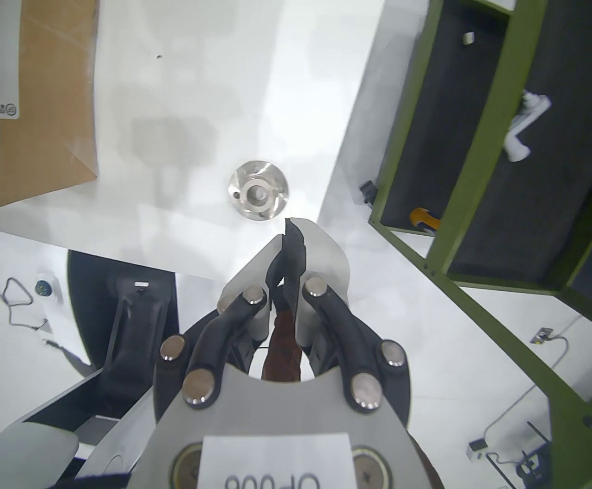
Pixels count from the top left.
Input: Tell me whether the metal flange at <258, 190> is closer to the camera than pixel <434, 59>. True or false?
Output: true
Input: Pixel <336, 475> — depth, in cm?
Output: 4.2 cm
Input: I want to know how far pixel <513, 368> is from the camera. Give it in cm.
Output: 124.7 cm
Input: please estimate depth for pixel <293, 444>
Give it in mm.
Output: 47 mm
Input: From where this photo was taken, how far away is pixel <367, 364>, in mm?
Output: 61 mm
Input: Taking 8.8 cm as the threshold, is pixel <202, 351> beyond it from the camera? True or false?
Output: false
